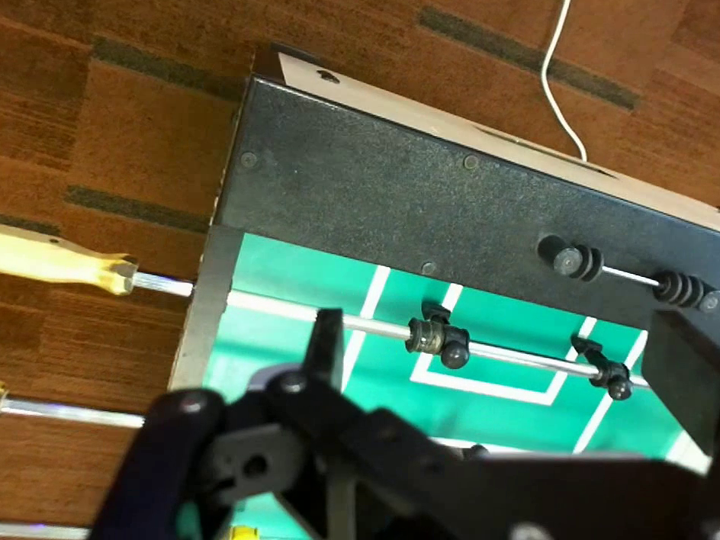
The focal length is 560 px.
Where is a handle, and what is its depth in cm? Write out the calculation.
Location: (2, 249)
Opposite edges: (42, 279), (51, 236)
Span in the image = √((51 − 42)² + (279 − 236)²) = 44 px
Real span ≈ 3.6 cm
Distance from the camera = focal length × real span ÷ span in the image = 560 × 3.6 ÷ 44 = 45.8 cm
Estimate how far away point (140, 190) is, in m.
1.397
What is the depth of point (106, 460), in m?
1.840
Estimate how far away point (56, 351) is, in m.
1.587
